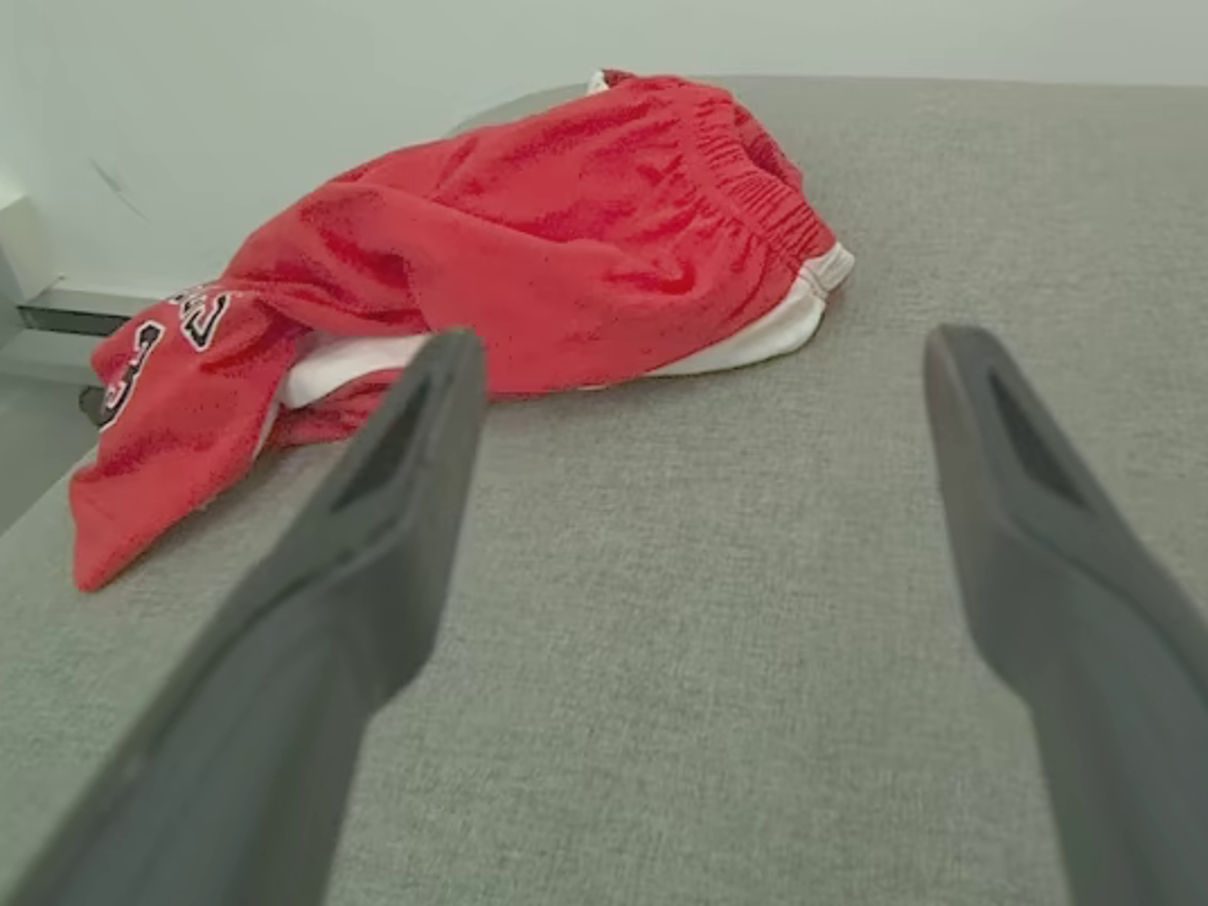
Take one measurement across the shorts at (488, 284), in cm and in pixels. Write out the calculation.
Actual size ~ 20.9 cm
Edge pixels: (104, 415), (802, 178)
Size in the image = sqrt((802 - 104)**2 + (415 - 178)**2) = 737 px
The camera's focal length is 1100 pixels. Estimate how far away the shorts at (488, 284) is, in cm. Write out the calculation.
Depth = focal length * actual size / size in the image = 1100 * 20.9 / 737 = 31.2 cm
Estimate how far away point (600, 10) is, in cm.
72.5
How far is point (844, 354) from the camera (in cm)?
32.5
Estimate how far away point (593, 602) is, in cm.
26.5
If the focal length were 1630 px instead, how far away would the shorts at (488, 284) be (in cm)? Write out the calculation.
Depth = focal length * actual size / size in the image = 1630 * 20.9 / 737 = 46.2 cm
